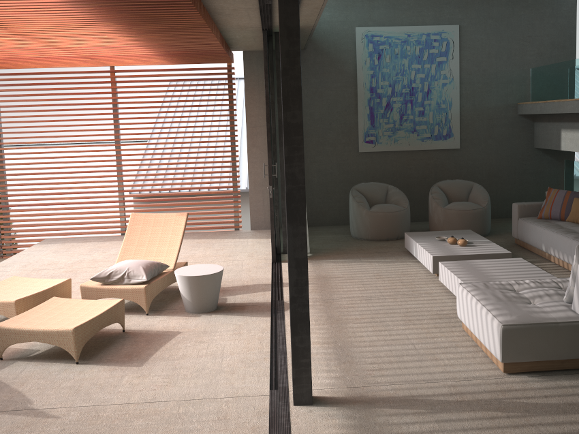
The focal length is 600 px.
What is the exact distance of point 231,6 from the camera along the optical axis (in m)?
5.95

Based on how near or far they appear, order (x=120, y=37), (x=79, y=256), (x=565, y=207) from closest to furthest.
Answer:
(x=120, y=37) < (x=565, y=207) < (x=79, y=256)

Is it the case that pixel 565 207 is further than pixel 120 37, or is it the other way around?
pixel 565 207

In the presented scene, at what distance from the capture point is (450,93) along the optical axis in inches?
389

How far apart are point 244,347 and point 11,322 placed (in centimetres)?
186

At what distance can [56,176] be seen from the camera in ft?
55.0

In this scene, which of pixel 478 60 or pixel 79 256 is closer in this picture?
pixel 79 256

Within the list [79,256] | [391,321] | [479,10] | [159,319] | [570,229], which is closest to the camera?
[391,321]

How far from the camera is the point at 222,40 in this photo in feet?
24.9

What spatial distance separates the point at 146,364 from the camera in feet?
15.5

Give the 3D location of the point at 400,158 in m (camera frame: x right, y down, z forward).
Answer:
(1.87, -0.99, 10.07)

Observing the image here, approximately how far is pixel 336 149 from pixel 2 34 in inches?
213

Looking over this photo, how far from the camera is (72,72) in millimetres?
9777

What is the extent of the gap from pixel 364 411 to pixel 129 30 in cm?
438

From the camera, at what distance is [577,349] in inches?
161

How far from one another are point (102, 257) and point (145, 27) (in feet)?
12.4

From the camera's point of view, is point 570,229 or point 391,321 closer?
point 391,321

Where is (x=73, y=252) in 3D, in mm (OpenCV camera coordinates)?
(-3163, 511, 8993)

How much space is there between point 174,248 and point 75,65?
14.3ft

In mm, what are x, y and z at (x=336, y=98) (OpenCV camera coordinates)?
(786, -1969, 9884)

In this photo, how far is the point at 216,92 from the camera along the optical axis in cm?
1738

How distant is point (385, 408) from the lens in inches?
149

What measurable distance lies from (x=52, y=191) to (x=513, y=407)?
14588 mm
